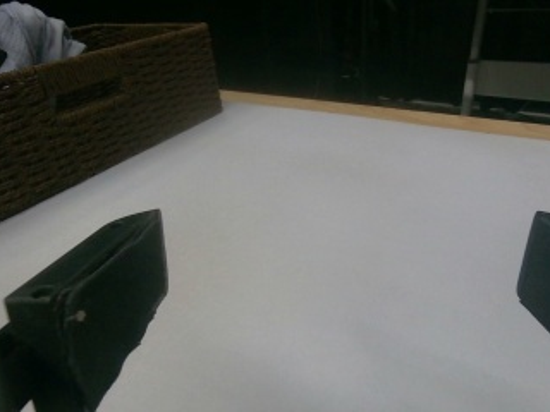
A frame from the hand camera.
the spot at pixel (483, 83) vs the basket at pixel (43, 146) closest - the basket at pixel (43, 146)
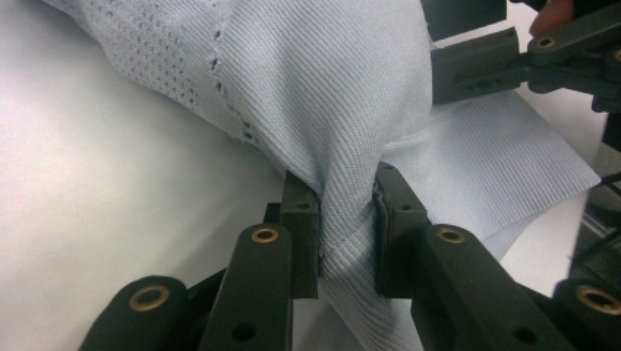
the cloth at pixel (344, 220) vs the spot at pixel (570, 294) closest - the spot at pixel (570, 294)
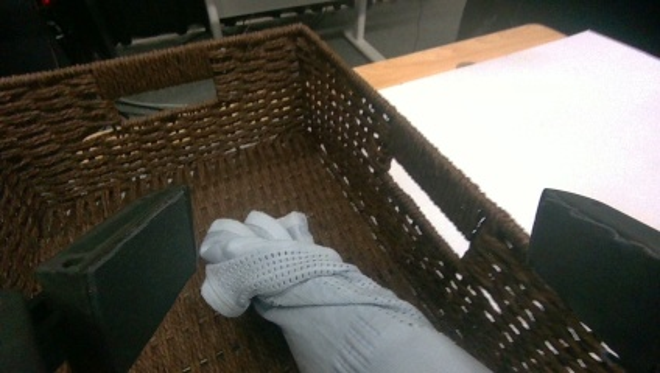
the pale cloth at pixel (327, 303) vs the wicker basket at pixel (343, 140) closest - the pale cloth
